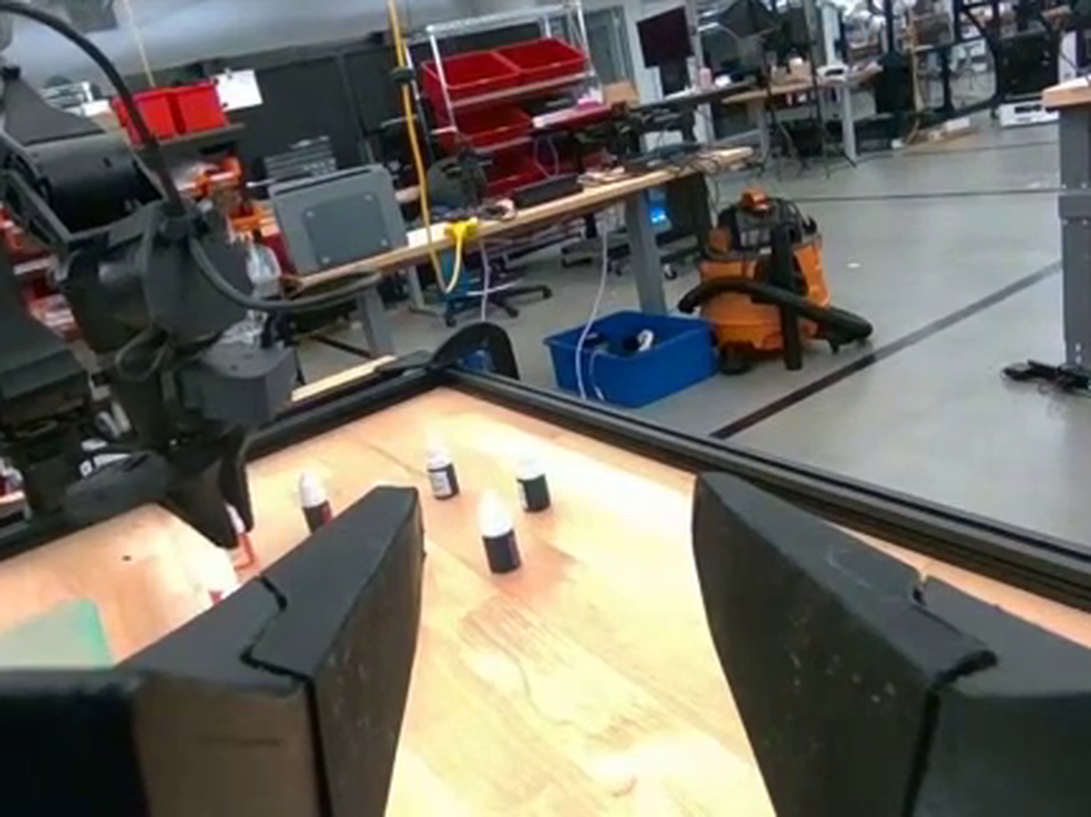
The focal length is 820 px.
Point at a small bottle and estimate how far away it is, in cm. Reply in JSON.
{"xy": [496, 526], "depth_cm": 47.0}
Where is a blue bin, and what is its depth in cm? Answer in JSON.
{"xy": [633, 381], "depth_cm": 281.7}
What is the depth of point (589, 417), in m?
0.633
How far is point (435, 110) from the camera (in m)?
4.252
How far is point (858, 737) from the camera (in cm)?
6.8
